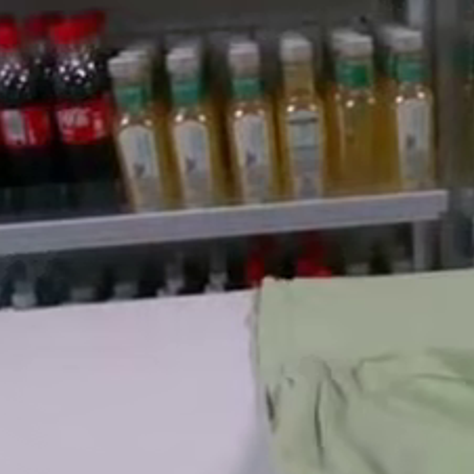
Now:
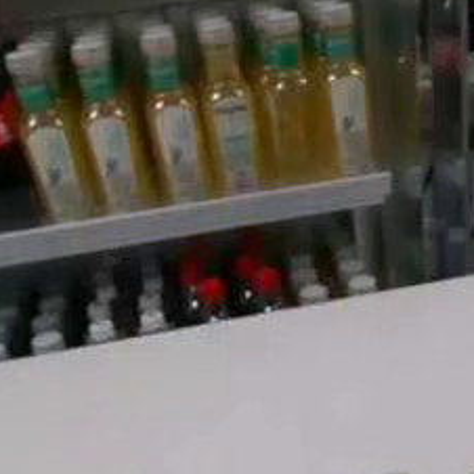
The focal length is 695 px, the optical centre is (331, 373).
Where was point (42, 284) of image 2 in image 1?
[118, 269]
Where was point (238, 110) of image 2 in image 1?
[309, 122]
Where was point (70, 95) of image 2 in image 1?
[161, 99]
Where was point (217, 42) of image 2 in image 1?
[295, 59]
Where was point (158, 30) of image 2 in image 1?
[245, 46]
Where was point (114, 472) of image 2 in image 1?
[156, 389]
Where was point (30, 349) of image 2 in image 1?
hidden
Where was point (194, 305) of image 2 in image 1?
hidden
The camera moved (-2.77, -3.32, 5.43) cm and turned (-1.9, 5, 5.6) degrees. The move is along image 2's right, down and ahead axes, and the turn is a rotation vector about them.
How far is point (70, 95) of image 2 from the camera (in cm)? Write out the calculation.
In image 1: (161, 99)
Lens distortion: small
Without the rotation = (161, 99) rotated by (1.9, -5, -5.6) degrees = (64, 86)
Shift in y = 86 - 95 = -9 px, too small to triangulate
Depth ~ 82.0 cm
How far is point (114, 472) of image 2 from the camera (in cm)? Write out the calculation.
In image 1: (156, 389)
Lens distortion: small
Without the rotation = (156, 389) rotated by (1.9, -5, -5.6) degrees = (91, 387)
Shift in y = 387 - 472 = -85 px
Pixels from centre = 387 - 373 = 14 px
Depth = (focal length * move down - pixels from centre * move ahead) / shift = (695 * (-3.32) - 14 * 5.43) / (-85) = (-2307.4 - 76.02) / (-85) = -2383.42 / (-85) = 28.0 cm
